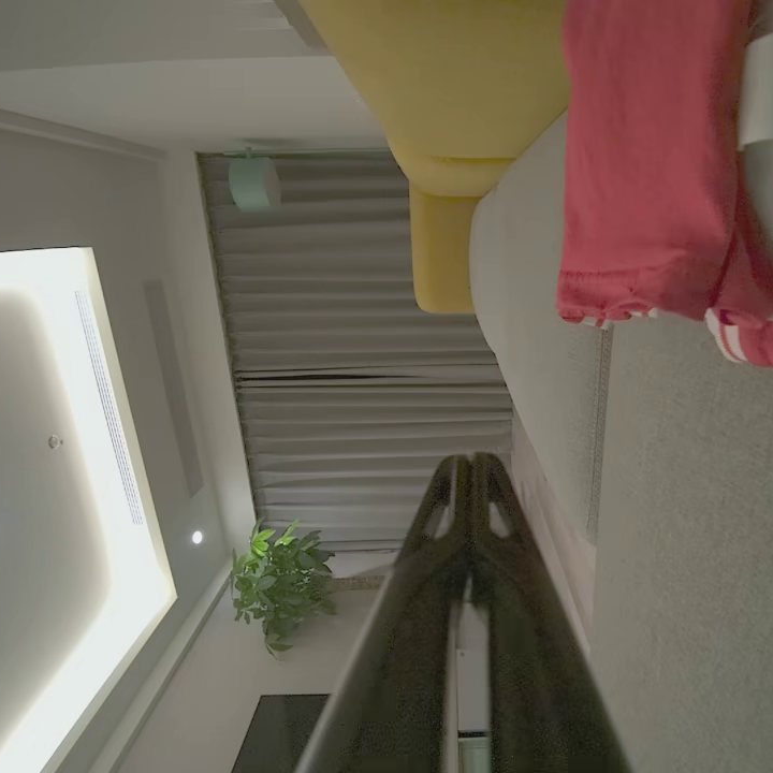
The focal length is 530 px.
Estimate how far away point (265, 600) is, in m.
3.532
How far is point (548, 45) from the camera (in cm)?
53.2
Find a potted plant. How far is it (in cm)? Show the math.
Position in the image: (280, 572)
Edges: (279, 536), (284, 649)
Span in the image = √((284 - 279)² + (649 - 536)²) = 113 px
Physical span ≈ 72.3 cm
Depth = focal length · physical span / span in the image = 530 · 72.3 / 113 = 339.1 cm
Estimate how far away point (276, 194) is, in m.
3.069
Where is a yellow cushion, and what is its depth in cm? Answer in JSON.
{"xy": [443, 213], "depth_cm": 262.4}
